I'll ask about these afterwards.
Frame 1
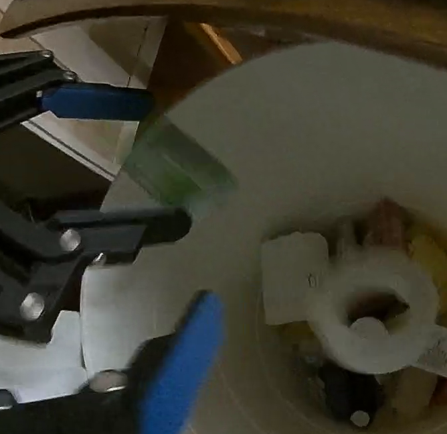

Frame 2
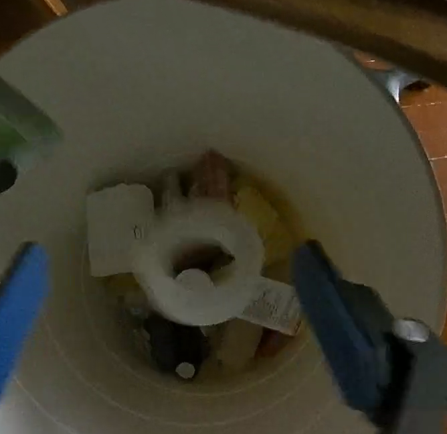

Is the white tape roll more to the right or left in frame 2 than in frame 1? left
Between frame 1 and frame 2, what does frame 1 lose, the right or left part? right
